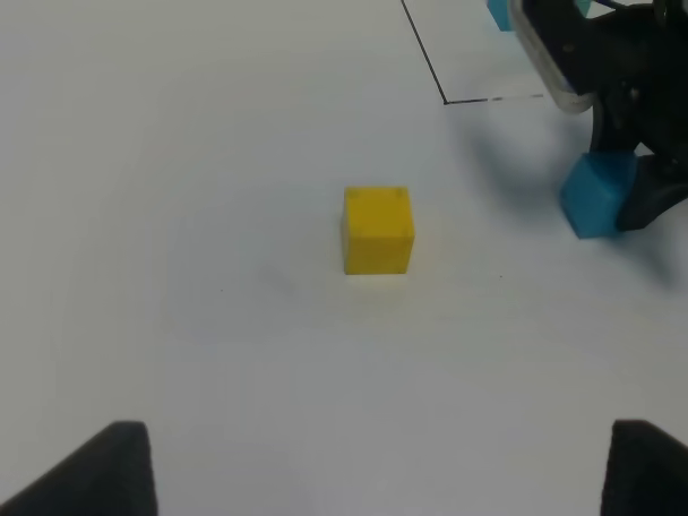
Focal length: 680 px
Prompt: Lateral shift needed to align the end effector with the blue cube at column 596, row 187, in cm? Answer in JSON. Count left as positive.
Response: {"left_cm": -14.8}

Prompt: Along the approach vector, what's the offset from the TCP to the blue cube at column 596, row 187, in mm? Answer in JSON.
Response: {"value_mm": 334}

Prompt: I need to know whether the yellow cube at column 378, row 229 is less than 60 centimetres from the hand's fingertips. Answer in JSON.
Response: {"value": true}

